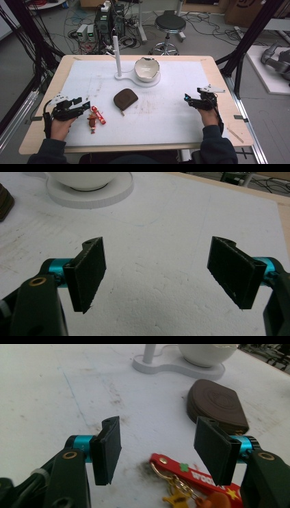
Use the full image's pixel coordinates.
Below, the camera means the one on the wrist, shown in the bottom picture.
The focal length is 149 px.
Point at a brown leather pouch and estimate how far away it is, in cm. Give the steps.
Pixel: (215, 405)
Opposite edges: (187, 396), (245, 416)
Span in pixels = √((245 − 187)² + (416 − 396)²) = 61 px
Physical span ≈ 8.8 cm
Distance from the camera = focal length × physical span / span in pixels = 149 × 8.8 / 61 = 21.5 cm
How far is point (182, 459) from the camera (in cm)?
17.3
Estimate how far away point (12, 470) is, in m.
0.128
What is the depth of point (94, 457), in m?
0.075
